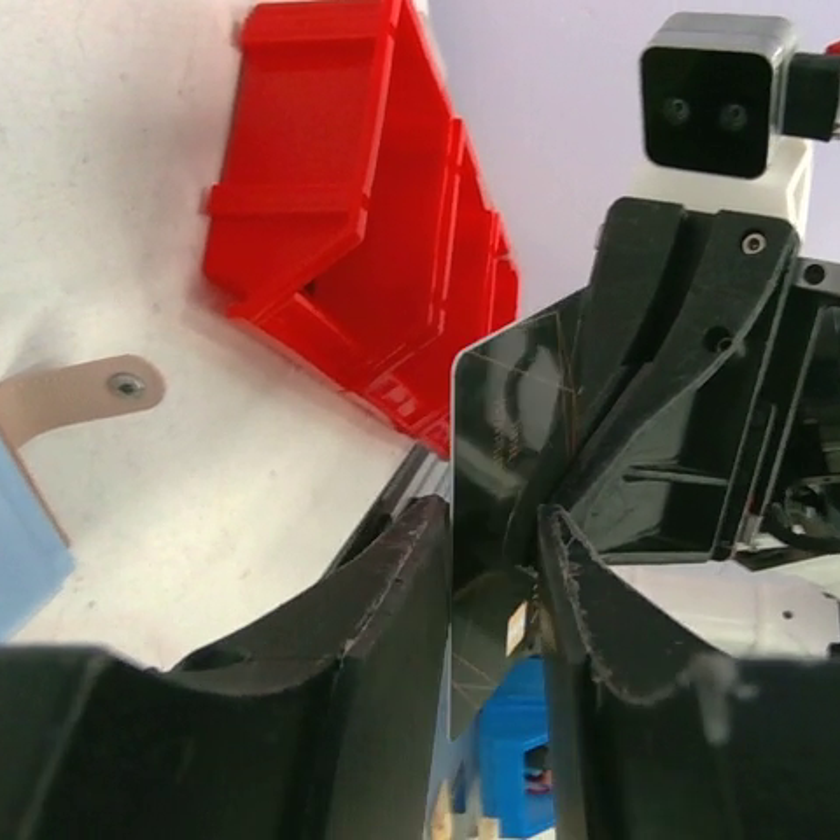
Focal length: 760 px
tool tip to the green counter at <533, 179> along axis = not in this picture
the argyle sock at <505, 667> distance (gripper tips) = no argyle sock in view
